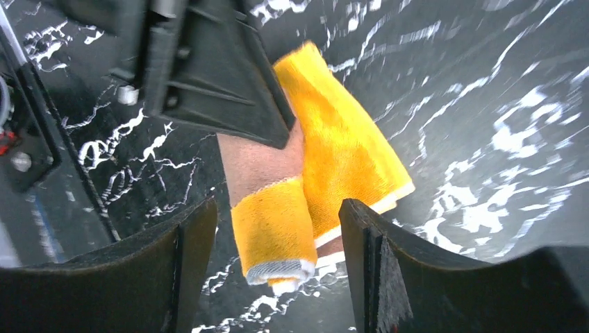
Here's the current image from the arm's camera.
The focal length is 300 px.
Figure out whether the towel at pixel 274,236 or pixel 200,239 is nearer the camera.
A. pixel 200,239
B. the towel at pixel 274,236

A

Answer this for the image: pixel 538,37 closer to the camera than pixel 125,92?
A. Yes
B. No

B

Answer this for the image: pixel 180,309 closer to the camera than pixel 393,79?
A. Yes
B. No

A

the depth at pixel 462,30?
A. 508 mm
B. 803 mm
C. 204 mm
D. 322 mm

C

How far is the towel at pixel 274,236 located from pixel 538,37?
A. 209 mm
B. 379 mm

A

